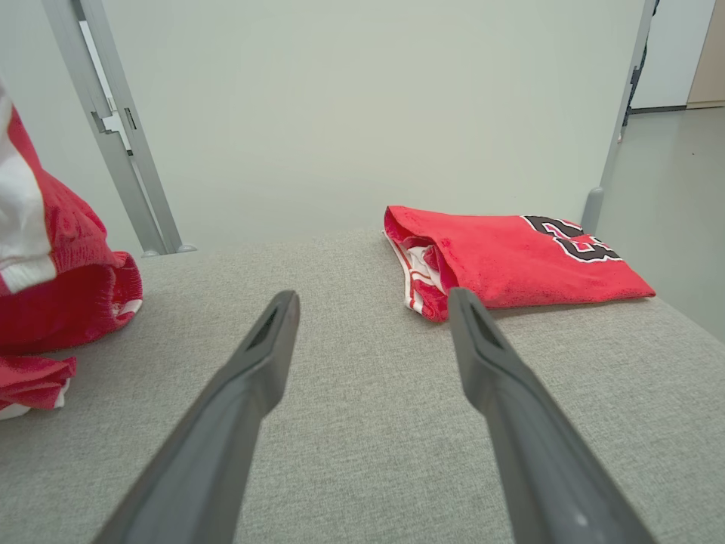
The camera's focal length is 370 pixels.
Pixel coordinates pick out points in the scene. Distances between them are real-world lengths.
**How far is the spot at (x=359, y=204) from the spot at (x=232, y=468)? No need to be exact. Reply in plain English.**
The actual distance between the spot at (x=359, y=204) and the spot at (x=232, y=468) is close to 75 cm.

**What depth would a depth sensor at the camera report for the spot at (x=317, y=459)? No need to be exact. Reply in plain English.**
The camera is separated from the spot at (x=317, y=459) by 21 cm.

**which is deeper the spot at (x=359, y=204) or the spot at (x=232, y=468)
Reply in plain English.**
Between the spot at (x=359, y=204) and the spot at (x=232, y=468), the greater distance from the camera belongs to the spot at (x=359, y=204).

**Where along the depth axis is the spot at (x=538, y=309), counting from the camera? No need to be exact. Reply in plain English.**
The spot at (x=538, y=309) has a depth from the camera of 31 cm.

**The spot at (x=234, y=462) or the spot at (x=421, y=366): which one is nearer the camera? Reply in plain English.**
The spot at (x=234, y=462) and the spot at (x=421, y=366) differ in depth, and the closer of them is the spot at (x=234, y=462).

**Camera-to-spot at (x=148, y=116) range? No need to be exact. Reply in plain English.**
The camera sees the spot at (x=148, y=116) at a depth of 63 cm.

